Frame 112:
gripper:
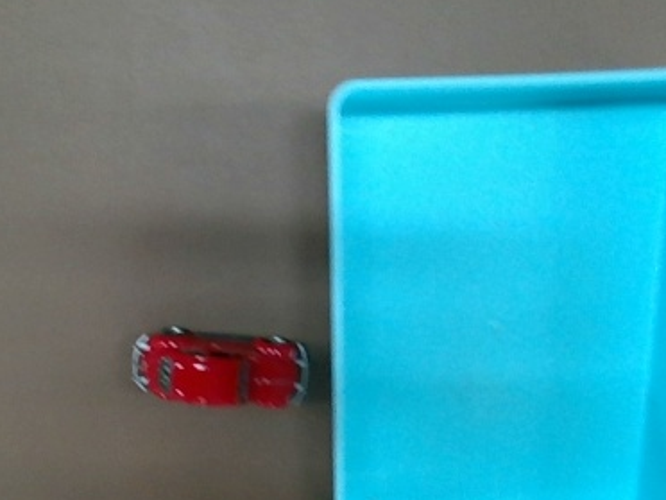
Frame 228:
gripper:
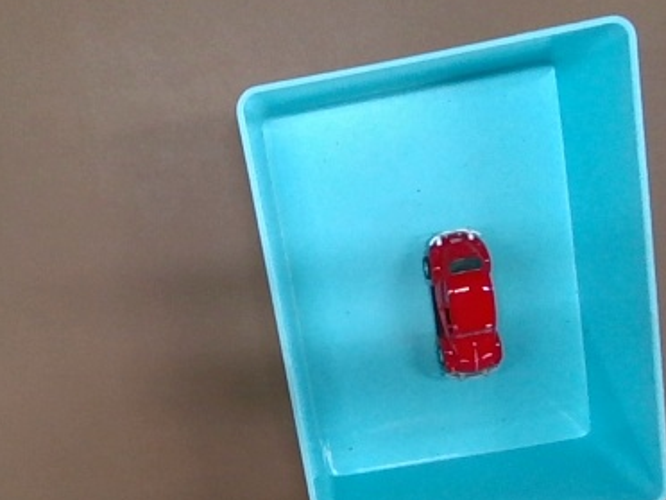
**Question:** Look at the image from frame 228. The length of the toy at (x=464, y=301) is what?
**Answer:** 10.7 centimetres

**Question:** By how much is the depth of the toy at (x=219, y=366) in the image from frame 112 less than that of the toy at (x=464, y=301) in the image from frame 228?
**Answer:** 6.8 centimetres

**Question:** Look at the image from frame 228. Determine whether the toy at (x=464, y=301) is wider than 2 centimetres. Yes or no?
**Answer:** yes

